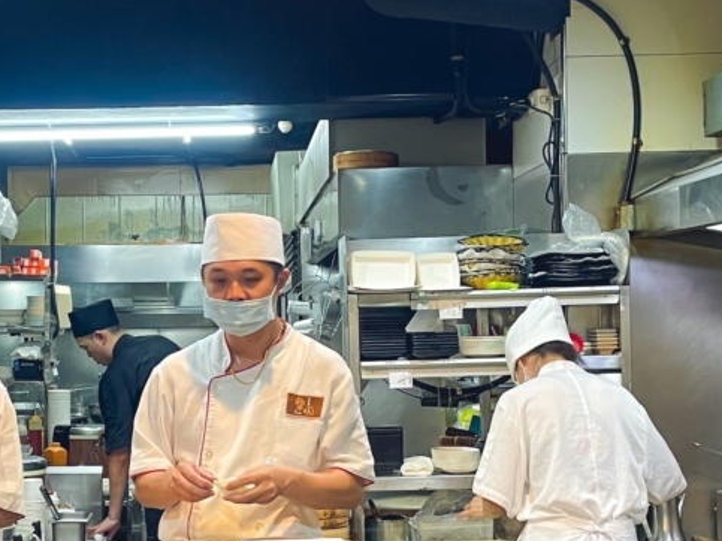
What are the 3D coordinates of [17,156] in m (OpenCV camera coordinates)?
(-2.57, -0.86, 8.46)

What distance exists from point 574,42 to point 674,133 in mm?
540

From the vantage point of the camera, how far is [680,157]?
4778 millimetres

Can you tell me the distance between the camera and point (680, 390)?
465 centimetres

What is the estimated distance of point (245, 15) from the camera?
198 inches

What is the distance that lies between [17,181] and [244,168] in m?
1.78

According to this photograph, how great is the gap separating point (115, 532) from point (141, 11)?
2666 millimetres

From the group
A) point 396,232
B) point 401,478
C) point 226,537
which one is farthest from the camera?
point 396,232

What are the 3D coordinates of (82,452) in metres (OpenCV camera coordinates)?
(-1.78, 1.17, 7.22)

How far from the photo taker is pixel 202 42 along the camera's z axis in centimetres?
499

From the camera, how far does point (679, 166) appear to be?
478 cm

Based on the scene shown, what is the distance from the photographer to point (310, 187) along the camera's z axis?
6113 mm

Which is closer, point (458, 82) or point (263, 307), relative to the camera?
point (263, 307)

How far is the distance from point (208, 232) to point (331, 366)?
18.1 inches

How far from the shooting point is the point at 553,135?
489cm

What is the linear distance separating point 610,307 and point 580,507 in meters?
1.10

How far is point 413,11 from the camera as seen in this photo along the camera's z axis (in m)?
4.59

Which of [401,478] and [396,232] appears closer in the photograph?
[401,478]

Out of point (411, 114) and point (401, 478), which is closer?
point (401, 478)

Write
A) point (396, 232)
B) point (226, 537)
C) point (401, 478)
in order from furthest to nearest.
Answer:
1. point (396, 232)
2. point (401, 478)
3. point (226, 537)

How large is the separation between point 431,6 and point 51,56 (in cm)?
164

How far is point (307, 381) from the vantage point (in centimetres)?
286

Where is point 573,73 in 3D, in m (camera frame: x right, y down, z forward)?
(0.84, -0.78, 4.77)
